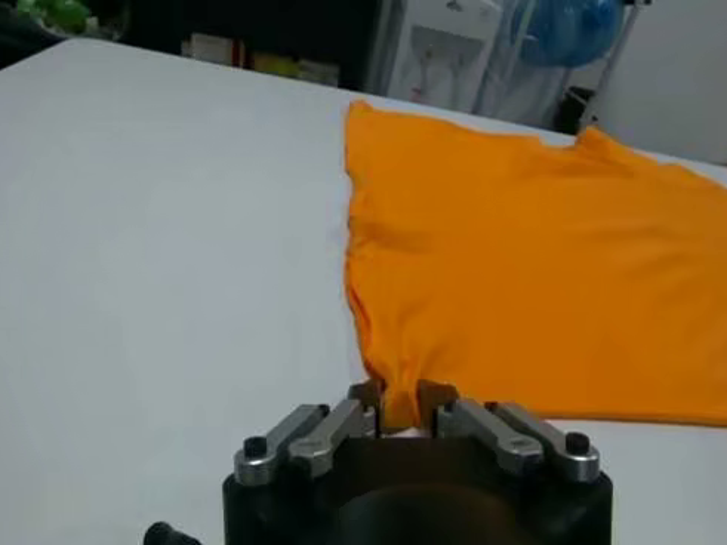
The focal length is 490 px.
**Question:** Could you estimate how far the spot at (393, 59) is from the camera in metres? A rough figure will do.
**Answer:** About 1.5 m.

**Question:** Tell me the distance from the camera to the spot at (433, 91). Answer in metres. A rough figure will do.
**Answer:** About 1.6 m.

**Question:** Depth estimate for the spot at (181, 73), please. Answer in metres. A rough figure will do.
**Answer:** About 0.6 m.

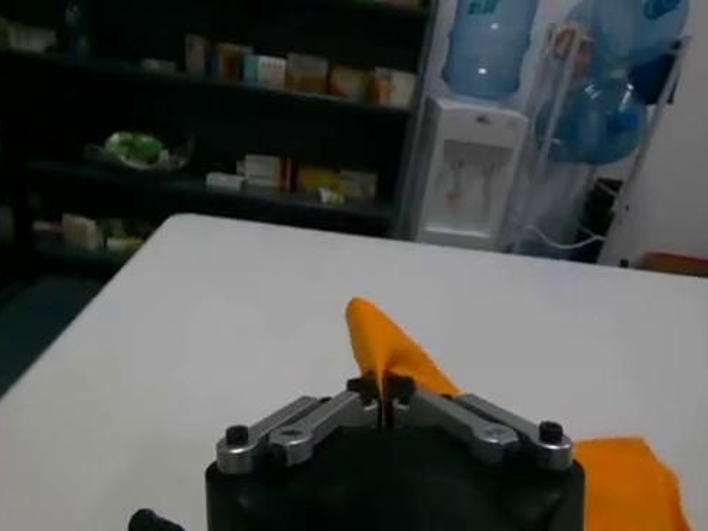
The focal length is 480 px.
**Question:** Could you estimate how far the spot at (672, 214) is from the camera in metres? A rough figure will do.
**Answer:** About 2.1 m.

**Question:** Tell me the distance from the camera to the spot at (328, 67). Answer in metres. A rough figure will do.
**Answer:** About 1.7 m.

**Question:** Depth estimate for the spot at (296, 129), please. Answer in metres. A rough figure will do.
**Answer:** About 1.9 m.

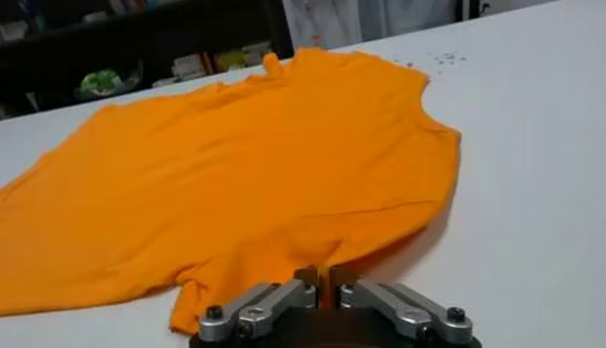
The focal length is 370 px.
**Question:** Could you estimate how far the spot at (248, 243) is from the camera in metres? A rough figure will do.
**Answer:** About 0.3 m.

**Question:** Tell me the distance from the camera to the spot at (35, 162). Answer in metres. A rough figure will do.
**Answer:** About 0.5 m.

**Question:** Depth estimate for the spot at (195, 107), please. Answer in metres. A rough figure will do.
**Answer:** About 0.6 m.

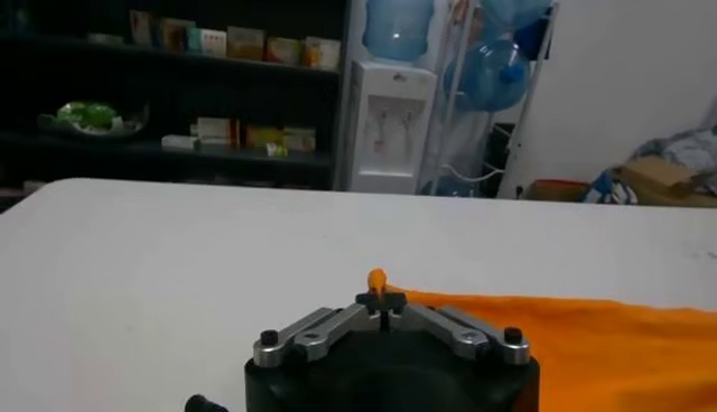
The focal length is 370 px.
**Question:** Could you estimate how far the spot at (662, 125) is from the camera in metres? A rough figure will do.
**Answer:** About 2.1 m.

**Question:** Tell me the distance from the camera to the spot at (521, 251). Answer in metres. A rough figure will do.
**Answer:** About 0.4 m.

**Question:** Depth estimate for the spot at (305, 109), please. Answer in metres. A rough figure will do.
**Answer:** About 1.7 m.

